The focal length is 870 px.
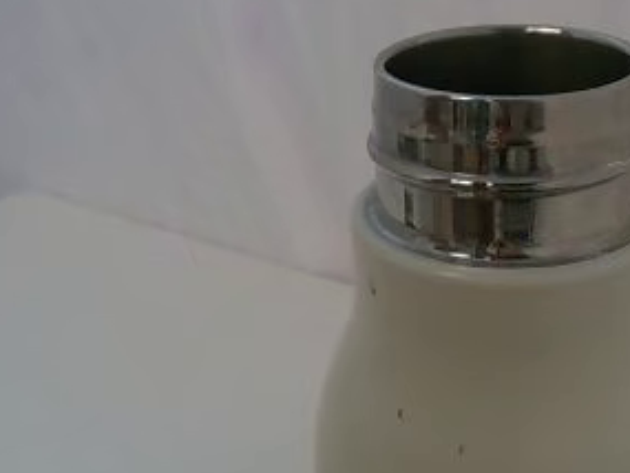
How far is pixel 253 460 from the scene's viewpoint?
455 millimetres

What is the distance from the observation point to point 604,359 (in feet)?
0.388

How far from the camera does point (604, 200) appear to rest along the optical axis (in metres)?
0.112

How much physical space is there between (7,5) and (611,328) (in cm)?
66.8

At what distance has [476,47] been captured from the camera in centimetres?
14.1

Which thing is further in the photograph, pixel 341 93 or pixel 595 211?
pixel 341 93

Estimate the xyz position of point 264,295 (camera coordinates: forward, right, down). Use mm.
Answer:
(622, -33, 41)

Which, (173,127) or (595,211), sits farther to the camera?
(173,127)

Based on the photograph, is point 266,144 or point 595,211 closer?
point 595,211

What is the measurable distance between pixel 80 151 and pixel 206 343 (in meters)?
0.234

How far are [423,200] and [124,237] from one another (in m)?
0.629

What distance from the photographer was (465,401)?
0.396 ft

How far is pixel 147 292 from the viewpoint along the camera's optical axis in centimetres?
63.9

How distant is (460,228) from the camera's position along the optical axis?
0.114m

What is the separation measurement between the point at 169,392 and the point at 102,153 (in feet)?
0.828

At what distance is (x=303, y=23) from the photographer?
0.525m

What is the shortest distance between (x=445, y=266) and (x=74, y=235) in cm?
65.7

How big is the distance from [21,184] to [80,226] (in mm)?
86

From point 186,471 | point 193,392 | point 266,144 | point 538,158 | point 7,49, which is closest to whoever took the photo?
point 538,158

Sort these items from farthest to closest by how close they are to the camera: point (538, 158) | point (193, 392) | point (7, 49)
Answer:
point (7, 49)
point (193, 392)
point (538, 158)

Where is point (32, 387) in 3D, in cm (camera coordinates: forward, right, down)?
(54.2, -16.2, 8.9)

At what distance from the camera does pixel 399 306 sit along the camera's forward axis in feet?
0.401

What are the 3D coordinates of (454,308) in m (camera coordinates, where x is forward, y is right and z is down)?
(0.116, 0.019, 0.010)
